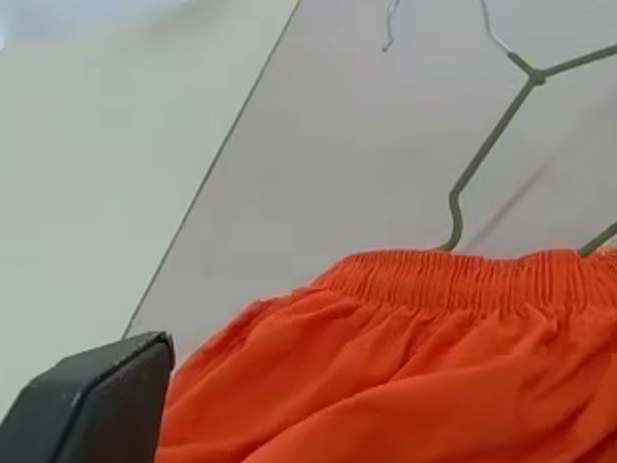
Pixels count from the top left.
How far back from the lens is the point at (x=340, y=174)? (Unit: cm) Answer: 50.2 centimetres, roughly.
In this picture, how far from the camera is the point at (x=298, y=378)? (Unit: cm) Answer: 34.5 centimetres from the camera.
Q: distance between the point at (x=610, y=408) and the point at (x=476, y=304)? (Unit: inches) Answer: My estimate is 3.3 inches.
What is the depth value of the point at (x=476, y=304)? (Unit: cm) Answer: About 33.8 centimetres from the camera.
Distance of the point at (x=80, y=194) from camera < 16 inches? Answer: No.
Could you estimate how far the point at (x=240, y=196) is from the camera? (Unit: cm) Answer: About 52.8 centimetres from the camera.
